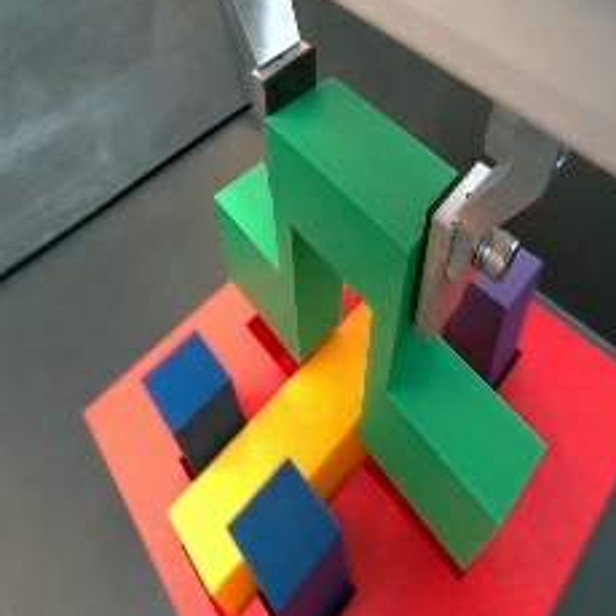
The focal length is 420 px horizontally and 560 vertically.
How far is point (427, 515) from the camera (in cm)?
17.7
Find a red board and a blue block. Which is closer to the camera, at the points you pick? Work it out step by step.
Red board: pixel (408, 609), depth ≈ 18.2 cm
Blue block: pixel (290, 539), depth ≈ 14.6 cm
Compare the depths: 14.6 < 18.2
Answer: blue block
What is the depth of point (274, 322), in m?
0.220
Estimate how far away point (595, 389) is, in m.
0.224
